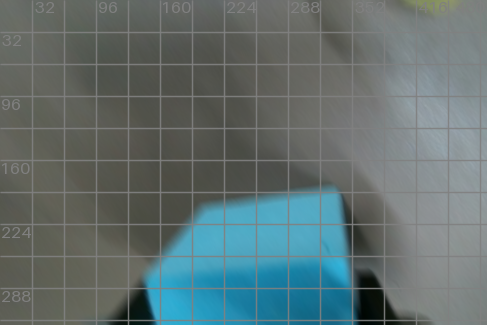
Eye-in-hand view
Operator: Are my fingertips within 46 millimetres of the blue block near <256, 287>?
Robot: Nope
